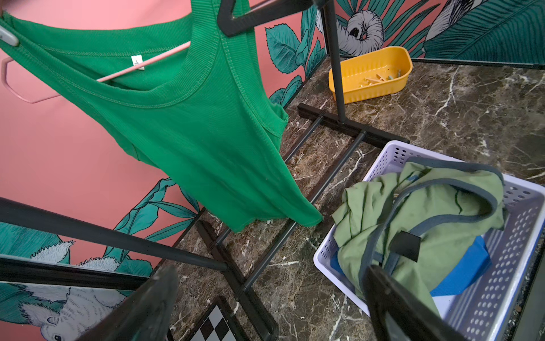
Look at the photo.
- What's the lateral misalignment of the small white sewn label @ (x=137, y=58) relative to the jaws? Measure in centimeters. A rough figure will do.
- Left 16 cm.
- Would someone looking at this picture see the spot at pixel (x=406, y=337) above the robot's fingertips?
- No.
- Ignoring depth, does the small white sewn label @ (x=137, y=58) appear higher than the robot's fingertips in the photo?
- Yes.
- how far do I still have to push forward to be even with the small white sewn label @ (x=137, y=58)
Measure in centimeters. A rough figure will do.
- About 20 cm.
